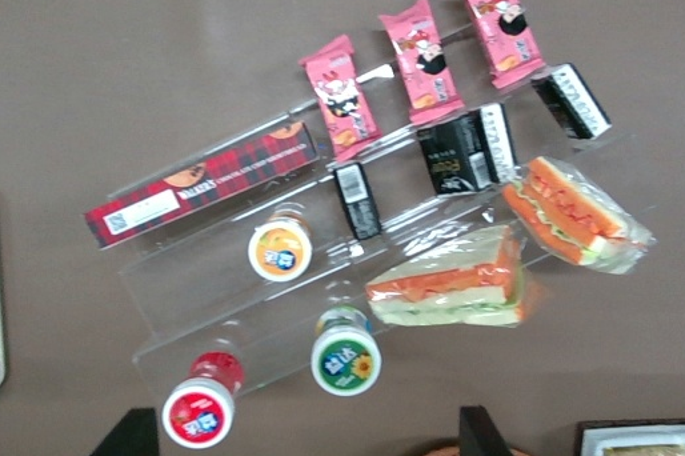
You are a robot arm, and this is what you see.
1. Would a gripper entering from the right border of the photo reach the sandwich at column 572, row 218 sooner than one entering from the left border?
Yes
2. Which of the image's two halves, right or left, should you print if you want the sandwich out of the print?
Left
